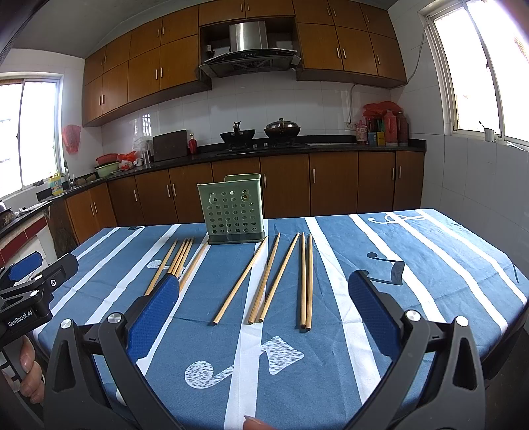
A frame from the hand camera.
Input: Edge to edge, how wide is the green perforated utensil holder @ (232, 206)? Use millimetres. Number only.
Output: 129
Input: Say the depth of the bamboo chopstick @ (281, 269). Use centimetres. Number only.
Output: 34.6
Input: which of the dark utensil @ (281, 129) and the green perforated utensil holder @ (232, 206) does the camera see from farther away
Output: dark utensil
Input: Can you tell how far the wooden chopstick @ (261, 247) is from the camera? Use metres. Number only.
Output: 0.432
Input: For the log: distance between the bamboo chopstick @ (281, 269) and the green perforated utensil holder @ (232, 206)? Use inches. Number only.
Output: 6.7
